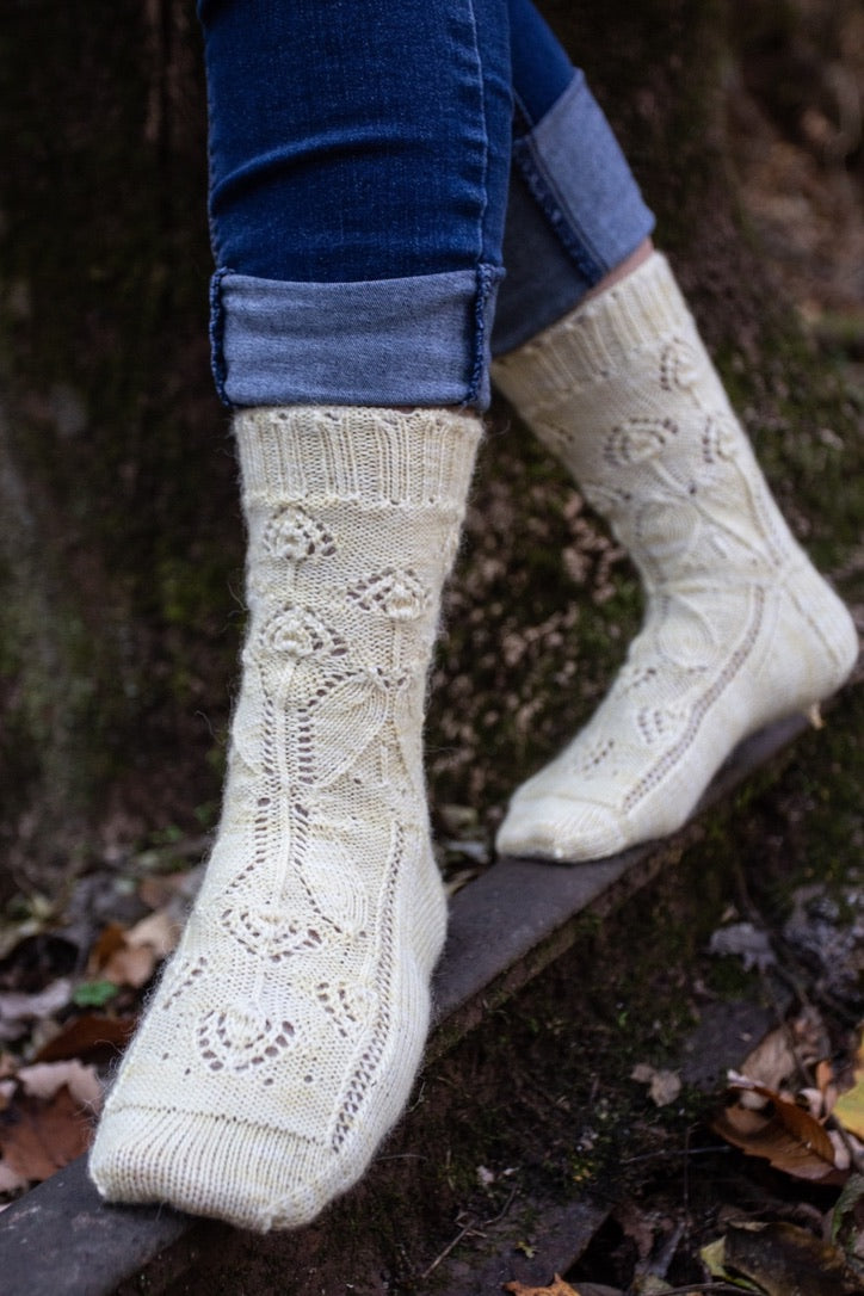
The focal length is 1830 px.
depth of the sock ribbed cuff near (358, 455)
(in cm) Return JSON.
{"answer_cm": 74.0}

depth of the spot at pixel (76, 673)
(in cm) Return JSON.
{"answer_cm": 119.6}

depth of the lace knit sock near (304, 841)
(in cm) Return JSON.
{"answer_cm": 74.9}

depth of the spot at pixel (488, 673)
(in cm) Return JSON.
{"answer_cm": 111.2}

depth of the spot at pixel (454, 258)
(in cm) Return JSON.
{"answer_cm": 74.0}

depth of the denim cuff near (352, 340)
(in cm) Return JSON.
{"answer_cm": 73.1}

